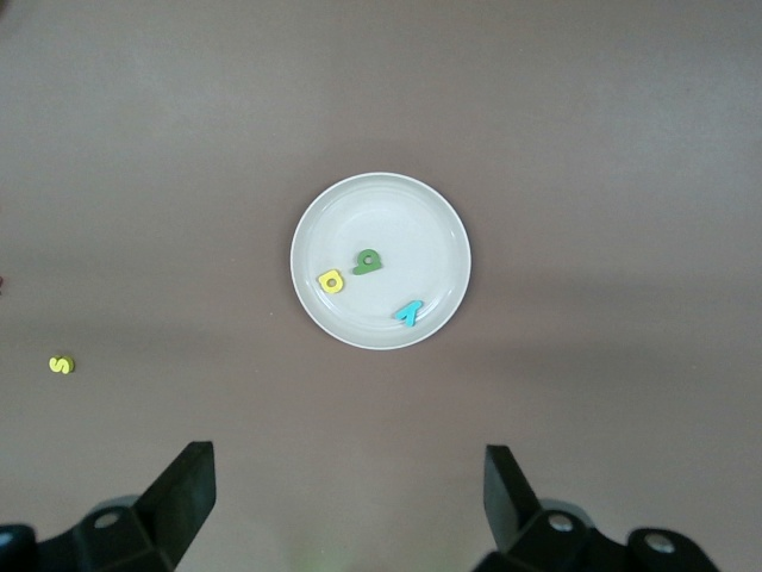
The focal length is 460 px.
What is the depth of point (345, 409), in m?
0.58
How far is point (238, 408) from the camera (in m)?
0.58
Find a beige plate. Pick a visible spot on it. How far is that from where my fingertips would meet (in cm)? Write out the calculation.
Where the fingertips would meet: at (353, 455), depth ≈ 16.4 cm
Beige plate: at (417, 228), depth ≈ 51.4 cm
Ahead = object depth − fingertip depth = 51.4 − 16.4 = 35.0 cm
Right of the fingertips ≈ 4.8 cm
Down from the fingertips ≈ -12.6 cm
Total distance = √(ahead² + right² + down²) = √(35.0² + 4.8² + (-12.6)²) = 37.5 cm
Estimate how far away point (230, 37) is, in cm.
47.8
